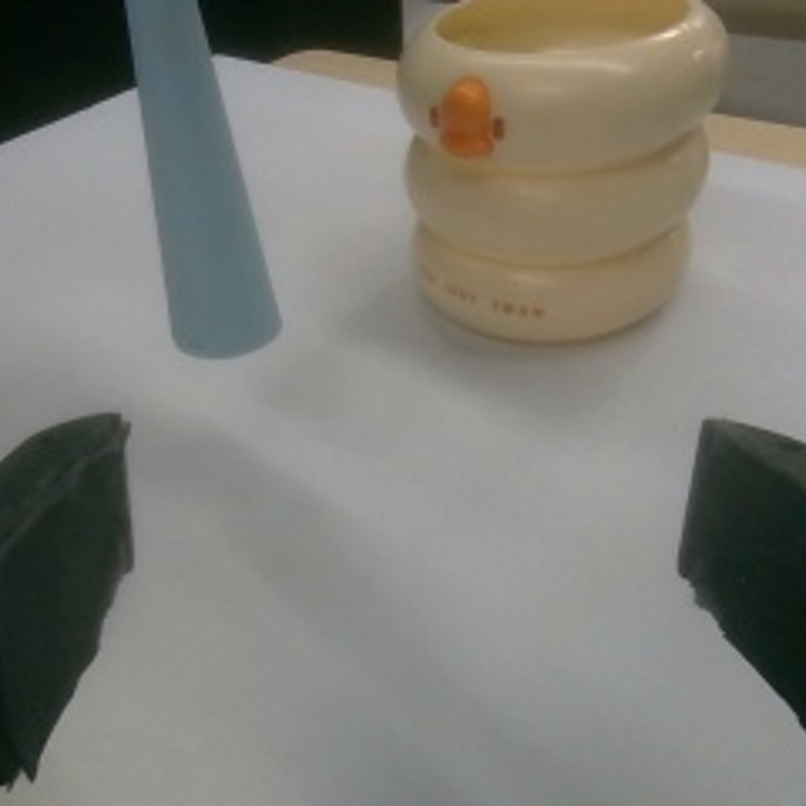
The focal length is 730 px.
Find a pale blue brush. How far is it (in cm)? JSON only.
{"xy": [213, 260], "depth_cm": 18.4}
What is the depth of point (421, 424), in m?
0.244
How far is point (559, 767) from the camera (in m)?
0.160
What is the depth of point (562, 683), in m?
0.173
